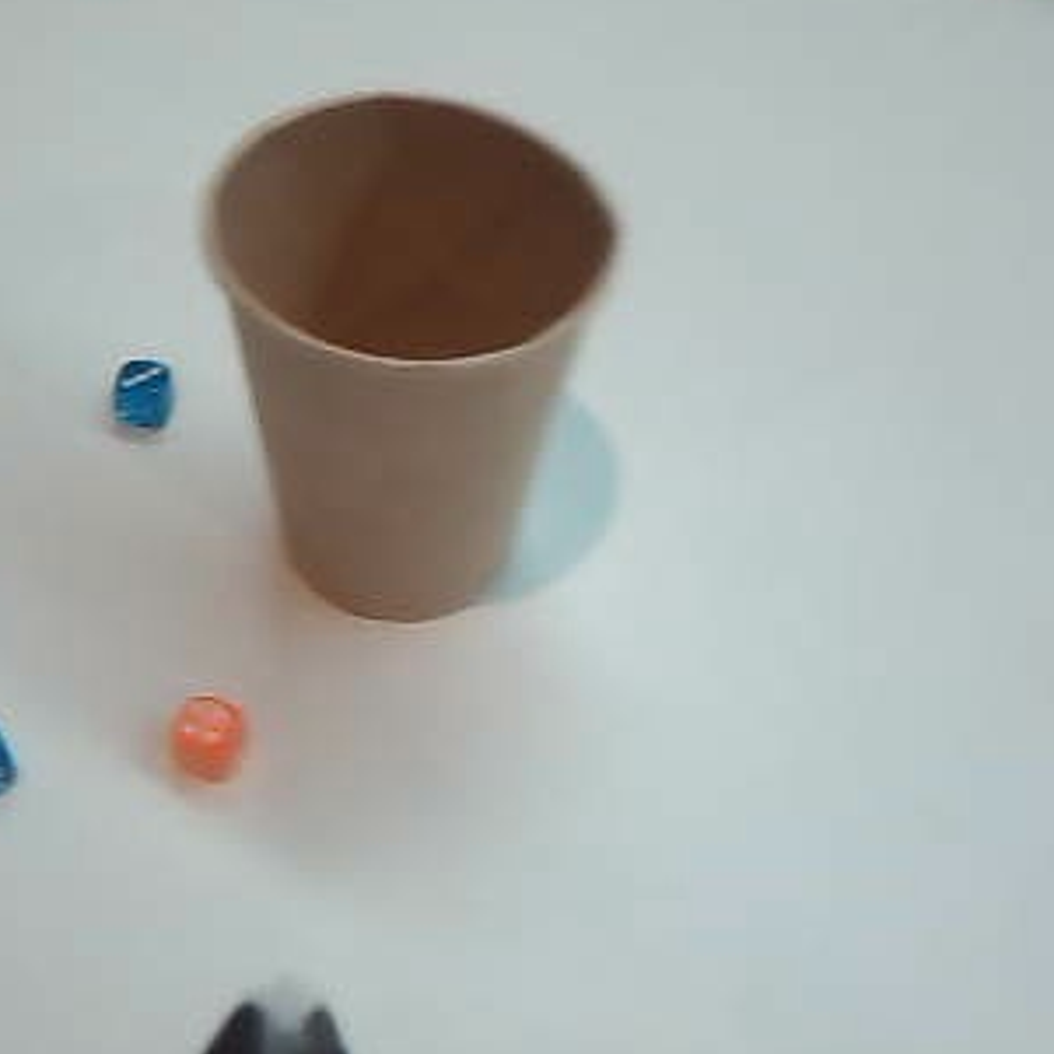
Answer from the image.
### teleop here, will the paper cup fit between the pads at 40mm open?
A. Yes
B. No
B

### Figure out the length of the paper cup.
A. 47mm
B. 458mm
C. 100mm
D. 214mm
C

### distance from camera to the paper cup?
A. 334mm
B. 156mm
A

